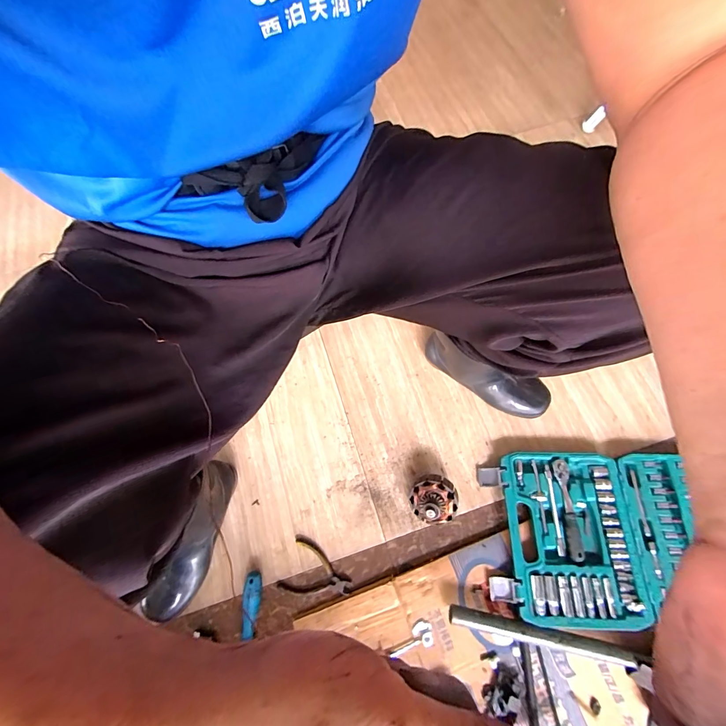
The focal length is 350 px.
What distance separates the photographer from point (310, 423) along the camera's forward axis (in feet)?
2.19

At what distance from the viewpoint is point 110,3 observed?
15.4cm

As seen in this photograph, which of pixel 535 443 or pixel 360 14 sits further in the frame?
pixel 535 443

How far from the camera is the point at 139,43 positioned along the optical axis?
0.17 metres

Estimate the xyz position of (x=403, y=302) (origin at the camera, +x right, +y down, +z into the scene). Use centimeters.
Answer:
(4.0, -6.0, 34.3)

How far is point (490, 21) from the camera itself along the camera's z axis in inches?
41.63

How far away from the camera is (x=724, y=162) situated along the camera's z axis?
0.13 meters

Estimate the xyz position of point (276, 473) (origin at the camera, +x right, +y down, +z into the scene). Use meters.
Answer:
(-0.160, 0.204, 0.636)

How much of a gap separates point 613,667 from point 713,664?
632 mm

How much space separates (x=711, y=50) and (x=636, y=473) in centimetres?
64.5

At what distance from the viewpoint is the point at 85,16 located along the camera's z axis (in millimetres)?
153

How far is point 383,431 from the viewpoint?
656mm

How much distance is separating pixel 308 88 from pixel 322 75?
1.1cm

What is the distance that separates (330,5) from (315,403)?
1.888 ft

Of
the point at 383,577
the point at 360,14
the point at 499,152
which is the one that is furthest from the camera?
the point at 383,577

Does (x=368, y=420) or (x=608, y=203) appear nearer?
(x=608, y=203)

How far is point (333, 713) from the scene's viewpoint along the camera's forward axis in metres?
0.09

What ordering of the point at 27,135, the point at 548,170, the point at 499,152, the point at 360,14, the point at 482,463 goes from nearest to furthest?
the point at 360,14 → the point at 27,135 → the point at 548,170 → the point at 499,152 → the point at 482,463

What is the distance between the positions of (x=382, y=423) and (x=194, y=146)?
0.53 m

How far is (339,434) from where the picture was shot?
658 millimetres

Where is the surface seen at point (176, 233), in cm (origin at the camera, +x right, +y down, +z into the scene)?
(-16.8, -11.7, 31.1)

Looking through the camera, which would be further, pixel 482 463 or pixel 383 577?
pixel 482 463
